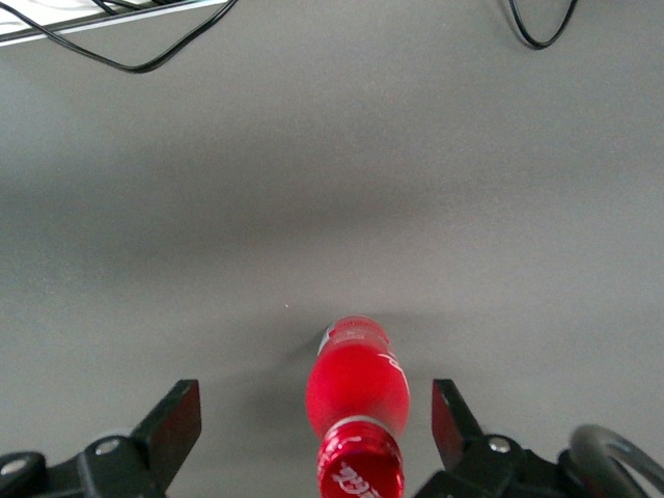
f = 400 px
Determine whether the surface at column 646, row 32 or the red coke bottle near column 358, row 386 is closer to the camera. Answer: The red coke bottle near column 358, row 386 is in front.
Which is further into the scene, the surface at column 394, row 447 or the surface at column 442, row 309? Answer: It's the surface at column 442, row 309.
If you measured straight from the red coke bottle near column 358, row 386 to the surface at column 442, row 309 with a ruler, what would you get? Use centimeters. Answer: Roughly 15.2 cm in a straight line.
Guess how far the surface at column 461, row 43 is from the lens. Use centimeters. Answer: Somewhere near 30.9 cm.
